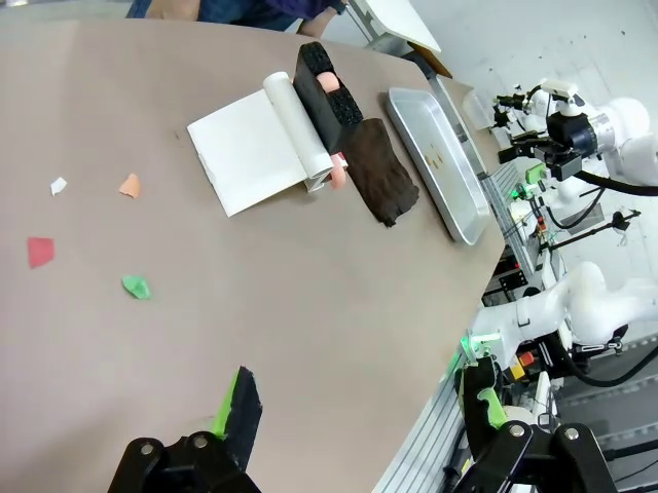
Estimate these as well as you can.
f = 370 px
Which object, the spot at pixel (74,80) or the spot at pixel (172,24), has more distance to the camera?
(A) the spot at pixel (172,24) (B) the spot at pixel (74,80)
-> A
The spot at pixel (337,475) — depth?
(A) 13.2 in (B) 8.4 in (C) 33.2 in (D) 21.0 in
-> A
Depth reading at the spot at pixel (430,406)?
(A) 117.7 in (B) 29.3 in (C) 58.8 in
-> B
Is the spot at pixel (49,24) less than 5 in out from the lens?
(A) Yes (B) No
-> B
